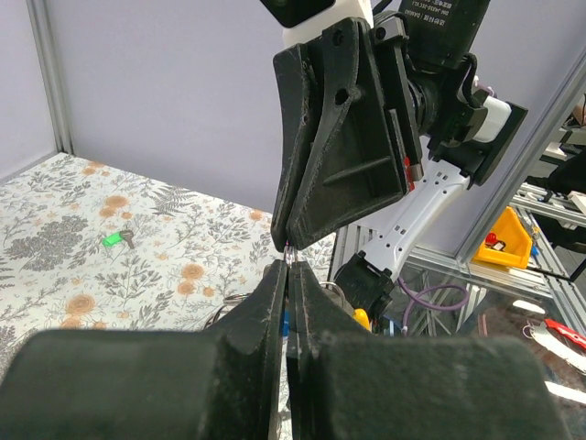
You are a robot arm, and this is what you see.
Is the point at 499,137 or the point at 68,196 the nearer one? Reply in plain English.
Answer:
The closer one is the point at 499,137.
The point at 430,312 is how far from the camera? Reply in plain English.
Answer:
About 699 mm from the camera.
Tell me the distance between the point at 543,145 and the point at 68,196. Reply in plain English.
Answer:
Somewhere around 960 mm.
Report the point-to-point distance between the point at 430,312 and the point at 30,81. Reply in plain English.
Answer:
I get 980 mm.
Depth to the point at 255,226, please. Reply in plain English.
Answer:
It's roughly 793 mm from the lens.
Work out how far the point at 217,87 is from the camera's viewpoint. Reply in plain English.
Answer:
Around 755 mm.
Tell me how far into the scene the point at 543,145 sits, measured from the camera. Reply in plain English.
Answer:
The point at 543,145 sits about 672 mm away.
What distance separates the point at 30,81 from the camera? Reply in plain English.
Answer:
Close to 771 mm.
